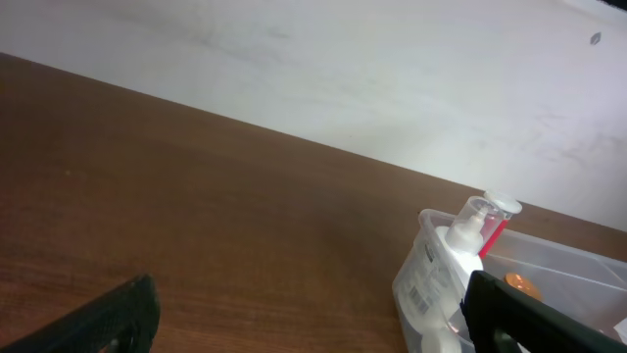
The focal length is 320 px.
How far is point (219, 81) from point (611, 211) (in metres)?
0.936

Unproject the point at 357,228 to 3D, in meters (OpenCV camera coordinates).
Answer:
(0.058, 0.070, 0.434)

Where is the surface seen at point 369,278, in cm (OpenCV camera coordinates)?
(6.3, 11.5, 35.9)

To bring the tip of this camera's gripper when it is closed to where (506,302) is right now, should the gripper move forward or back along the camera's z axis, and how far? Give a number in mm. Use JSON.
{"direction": "back", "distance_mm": 19}

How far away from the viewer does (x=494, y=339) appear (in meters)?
0.082

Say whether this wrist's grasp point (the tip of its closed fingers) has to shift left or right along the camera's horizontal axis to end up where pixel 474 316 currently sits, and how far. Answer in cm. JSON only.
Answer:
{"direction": "right", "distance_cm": 4.7}

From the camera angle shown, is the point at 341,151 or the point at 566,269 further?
the point at 341,151

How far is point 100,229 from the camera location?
0.299 metres

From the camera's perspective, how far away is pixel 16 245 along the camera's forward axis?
0.260 m

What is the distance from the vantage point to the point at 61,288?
24.2cm

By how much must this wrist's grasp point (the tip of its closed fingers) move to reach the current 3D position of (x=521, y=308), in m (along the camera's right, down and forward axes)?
(0.048, -0.004, -0.024)

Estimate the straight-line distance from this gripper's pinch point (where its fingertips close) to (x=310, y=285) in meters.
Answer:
0.241

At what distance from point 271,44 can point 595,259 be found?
1.758 ft

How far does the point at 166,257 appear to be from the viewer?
297mm

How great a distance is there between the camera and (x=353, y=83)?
1.897ft

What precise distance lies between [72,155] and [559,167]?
0.882 m

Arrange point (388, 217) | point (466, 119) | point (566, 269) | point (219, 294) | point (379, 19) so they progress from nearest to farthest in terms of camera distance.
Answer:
1. point (219, 294)
2. point (566, 269)
3. point (388, 217)
4. point (379, 19)
5. point (466, 119)

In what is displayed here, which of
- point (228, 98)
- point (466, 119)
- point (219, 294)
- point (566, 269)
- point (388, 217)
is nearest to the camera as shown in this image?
point (219, 294)

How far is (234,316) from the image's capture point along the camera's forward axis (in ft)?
0.878

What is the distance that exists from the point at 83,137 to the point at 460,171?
67.4 cm

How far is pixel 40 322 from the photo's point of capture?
0.219 m

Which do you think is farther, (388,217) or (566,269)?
(388,217)

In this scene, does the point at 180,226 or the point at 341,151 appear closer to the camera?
the point at 180,226

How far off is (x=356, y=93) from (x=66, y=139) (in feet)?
1.467

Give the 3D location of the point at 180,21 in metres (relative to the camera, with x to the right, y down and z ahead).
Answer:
(-0.219, -0.255, 0.516)

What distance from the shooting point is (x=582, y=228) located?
70.7 cm

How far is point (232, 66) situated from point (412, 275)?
44.8cm
